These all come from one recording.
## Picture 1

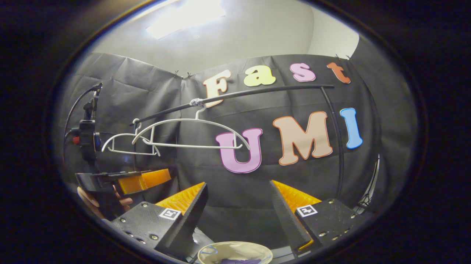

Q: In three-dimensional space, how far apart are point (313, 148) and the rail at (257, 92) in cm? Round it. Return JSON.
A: {"value_cm": 48}
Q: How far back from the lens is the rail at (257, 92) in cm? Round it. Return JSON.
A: {"value_cm": 36}
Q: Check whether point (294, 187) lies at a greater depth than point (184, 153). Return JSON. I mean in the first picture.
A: {"value": false}
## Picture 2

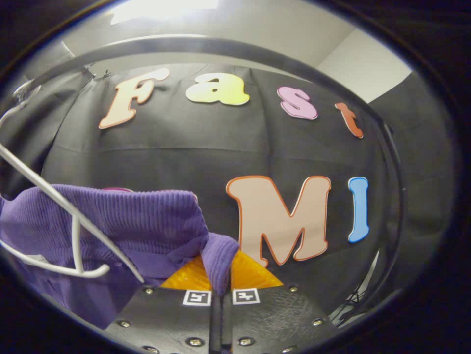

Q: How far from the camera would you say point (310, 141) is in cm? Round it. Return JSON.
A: {"value_cm": 51}
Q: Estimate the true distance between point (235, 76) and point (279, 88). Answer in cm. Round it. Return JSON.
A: {"value_cm": 21}
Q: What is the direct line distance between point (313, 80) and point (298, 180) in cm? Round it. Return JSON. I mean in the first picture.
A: {"value_cm": 78}
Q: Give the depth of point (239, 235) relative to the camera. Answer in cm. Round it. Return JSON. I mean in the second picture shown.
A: {"value_cm": 34}
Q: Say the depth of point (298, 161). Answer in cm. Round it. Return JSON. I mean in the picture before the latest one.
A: {"value_cm": 57}
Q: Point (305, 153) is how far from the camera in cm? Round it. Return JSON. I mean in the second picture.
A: {"value_cm": 48}
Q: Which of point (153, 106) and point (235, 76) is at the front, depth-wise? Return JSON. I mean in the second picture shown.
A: {"value": "point (153, 106)"}
